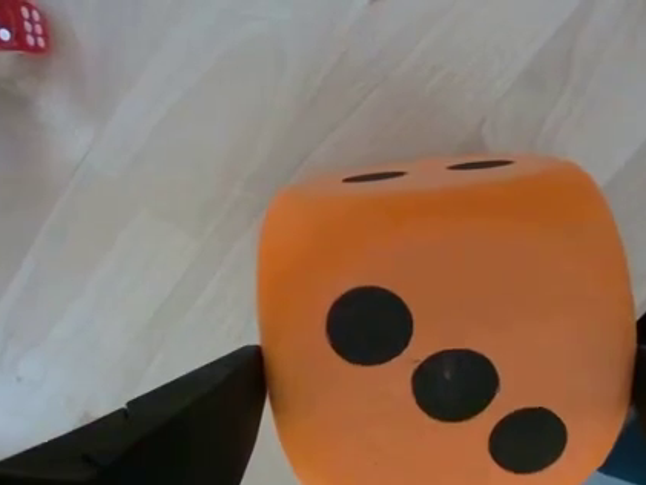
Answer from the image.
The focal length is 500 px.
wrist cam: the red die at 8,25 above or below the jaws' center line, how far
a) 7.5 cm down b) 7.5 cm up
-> b
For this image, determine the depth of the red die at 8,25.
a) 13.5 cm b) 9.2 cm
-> a
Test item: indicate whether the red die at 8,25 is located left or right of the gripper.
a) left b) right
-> a
